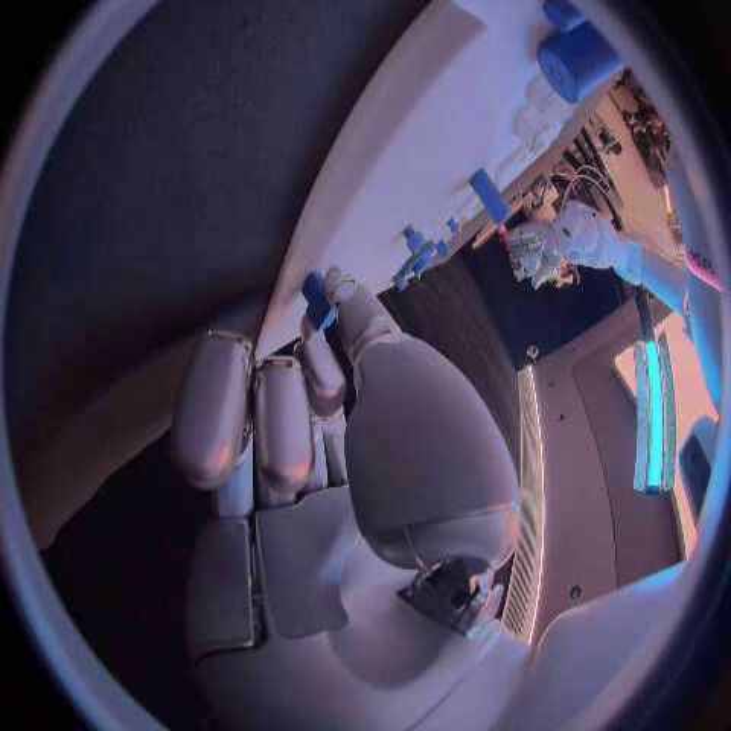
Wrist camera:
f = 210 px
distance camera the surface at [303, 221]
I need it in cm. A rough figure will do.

Around 9 centimeters.

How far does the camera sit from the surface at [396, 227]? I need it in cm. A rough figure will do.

Around 12 centimeters.

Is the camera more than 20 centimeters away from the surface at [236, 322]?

No.

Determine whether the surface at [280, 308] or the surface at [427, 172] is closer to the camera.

The surface at [427, 172].

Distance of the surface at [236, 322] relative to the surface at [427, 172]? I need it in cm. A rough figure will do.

Around 13 centimeters.

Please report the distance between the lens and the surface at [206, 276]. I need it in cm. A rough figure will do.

Around 7 centimeters.

